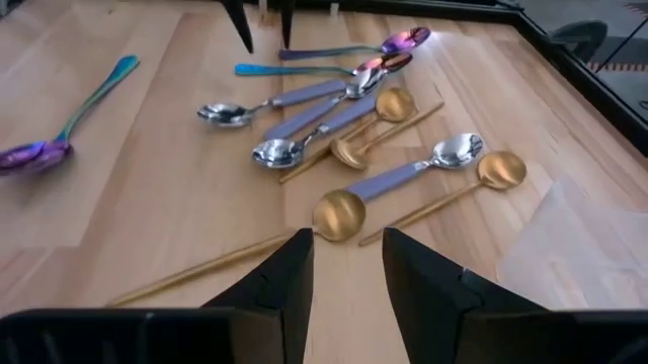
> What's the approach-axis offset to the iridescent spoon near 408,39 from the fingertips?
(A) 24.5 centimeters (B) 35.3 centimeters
B
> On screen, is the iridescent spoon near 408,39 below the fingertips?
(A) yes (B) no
B
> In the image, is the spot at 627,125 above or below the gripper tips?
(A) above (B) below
A
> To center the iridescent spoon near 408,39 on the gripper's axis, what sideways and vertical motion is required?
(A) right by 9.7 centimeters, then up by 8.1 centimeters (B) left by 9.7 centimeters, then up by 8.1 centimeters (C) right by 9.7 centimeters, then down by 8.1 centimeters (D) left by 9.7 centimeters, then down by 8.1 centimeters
A
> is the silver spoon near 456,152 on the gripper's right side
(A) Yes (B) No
A
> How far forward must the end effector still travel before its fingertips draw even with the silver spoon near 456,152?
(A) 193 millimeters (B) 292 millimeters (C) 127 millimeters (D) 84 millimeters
A
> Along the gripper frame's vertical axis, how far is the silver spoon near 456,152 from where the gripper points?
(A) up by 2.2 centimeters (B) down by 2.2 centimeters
B
